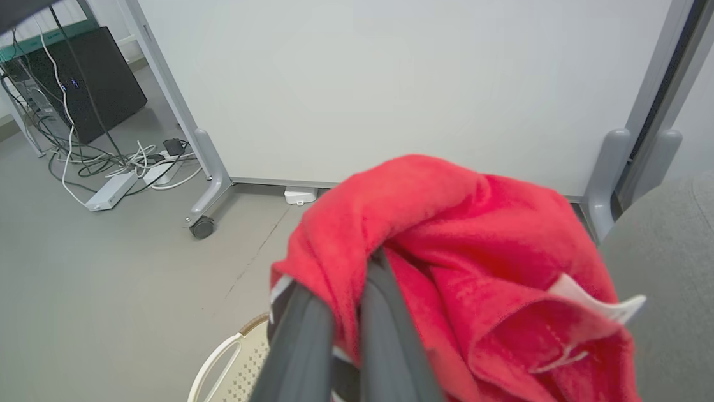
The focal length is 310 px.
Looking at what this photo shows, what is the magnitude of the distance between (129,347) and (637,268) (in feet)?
2.841

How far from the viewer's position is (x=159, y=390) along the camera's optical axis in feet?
1.799

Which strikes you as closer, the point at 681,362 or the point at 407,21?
the point at 681,362

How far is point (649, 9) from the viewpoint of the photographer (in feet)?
1.445

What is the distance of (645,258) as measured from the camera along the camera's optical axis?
31.7 centimetres

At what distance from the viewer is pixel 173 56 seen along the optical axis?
71.1 centimetres

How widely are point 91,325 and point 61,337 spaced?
69 millimetres

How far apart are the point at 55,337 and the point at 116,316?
146 millimetres

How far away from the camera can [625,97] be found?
0.525 meters

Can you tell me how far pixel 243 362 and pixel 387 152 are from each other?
1.666 ft

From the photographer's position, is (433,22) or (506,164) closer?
(433,22)

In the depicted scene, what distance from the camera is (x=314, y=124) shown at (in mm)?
730

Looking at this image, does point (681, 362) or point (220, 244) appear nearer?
point (681, 362)

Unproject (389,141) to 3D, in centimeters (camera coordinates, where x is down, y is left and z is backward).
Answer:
(-13.5, -7.2, -70.7)

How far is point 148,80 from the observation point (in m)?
2.261

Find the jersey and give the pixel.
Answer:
[454,245]

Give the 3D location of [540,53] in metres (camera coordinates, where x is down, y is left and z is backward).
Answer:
(-0.247, -0.306, -0.518)

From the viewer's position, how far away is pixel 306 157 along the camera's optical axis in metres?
0.808
